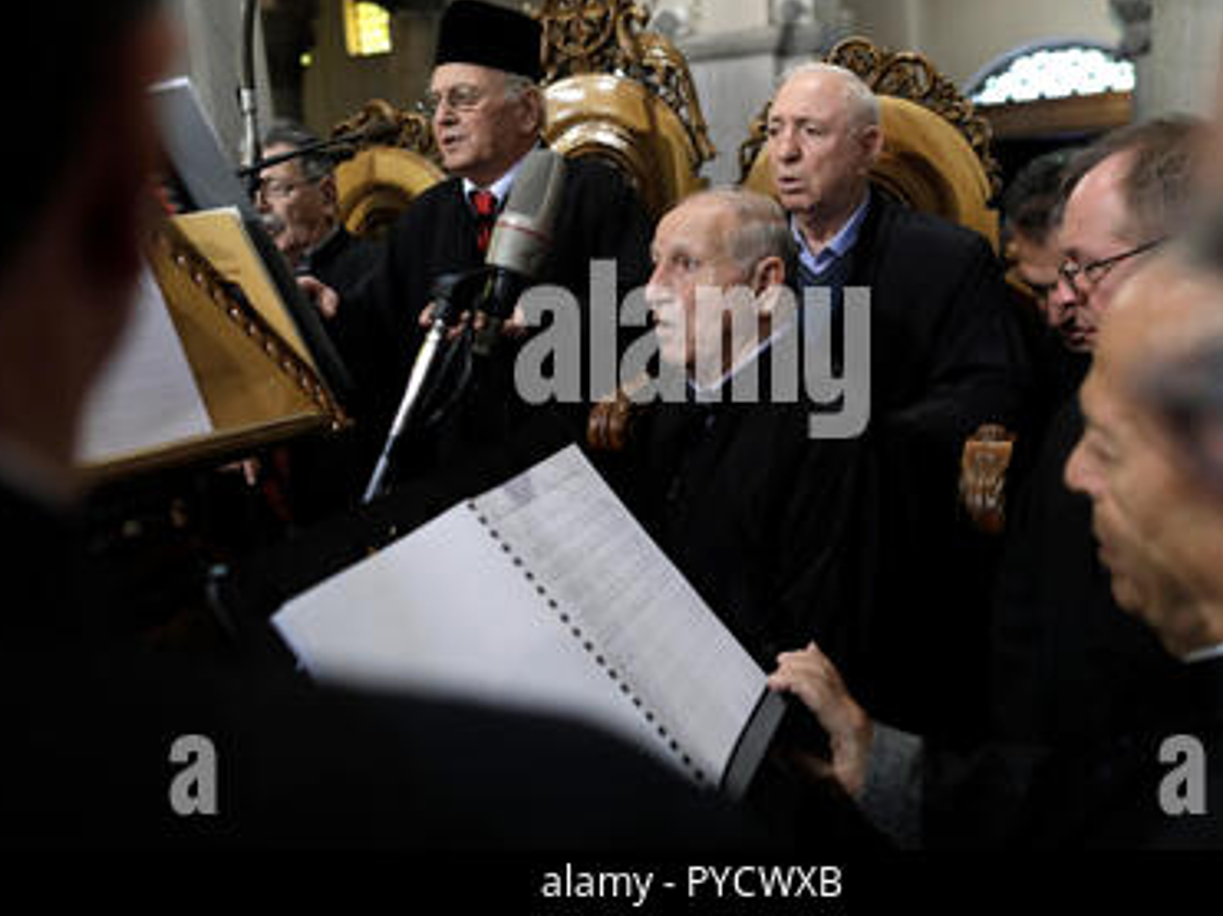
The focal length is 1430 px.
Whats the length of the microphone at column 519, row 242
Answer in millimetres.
207 millimetres
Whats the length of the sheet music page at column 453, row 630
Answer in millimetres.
293 millimetres
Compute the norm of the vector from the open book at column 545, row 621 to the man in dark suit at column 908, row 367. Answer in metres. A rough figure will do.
1.57 metres
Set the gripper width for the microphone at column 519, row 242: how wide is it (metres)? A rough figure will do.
0.06 metres
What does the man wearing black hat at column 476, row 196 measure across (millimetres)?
397 millimetres
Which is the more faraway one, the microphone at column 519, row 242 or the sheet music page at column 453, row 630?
the microphone
